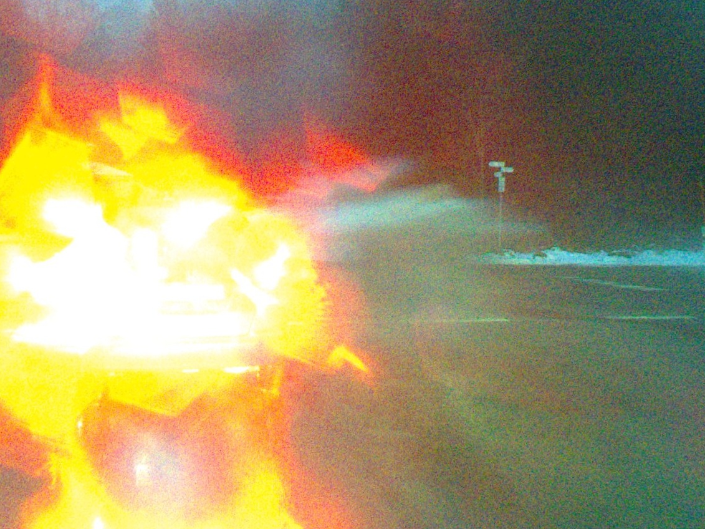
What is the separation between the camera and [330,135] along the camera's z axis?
4871 cm

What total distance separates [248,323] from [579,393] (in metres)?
2.87

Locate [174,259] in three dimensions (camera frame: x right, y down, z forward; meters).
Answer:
(-1.37, -0.04, 7.67)

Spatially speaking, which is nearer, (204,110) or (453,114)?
(204,110)

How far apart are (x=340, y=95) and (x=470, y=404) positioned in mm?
40303

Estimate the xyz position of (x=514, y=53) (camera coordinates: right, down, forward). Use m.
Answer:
(7.23, -8.98, 44.94)

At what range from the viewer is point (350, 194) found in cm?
4694

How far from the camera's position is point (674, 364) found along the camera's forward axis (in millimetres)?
10368

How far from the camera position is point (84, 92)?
46126 mm

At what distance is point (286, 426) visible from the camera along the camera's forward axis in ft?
24.1

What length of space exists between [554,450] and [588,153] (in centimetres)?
3687

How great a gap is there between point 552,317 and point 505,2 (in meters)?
31.6

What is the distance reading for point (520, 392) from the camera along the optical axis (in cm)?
860

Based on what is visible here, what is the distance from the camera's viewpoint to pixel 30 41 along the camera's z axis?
42963 millimetres

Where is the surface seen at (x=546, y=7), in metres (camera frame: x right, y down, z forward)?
(7.97, -10.07, 41.32)

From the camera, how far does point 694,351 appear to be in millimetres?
11022

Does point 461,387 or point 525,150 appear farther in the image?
point 525,150

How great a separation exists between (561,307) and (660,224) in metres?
20.7

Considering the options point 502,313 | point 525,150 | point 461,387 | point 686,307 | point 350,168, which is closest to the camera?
point 461,387

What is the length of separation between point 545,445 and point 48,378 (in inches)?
177

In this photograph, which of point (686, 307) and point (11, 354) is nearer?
point (11, 354)

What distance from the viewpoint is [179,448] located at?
7.62 metres

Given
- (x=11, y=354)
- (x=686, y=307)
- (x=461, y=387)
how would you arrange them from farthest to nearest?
1. (x=686, y=307)
2. (x=11, y=354)
3. (x=461, y=387)
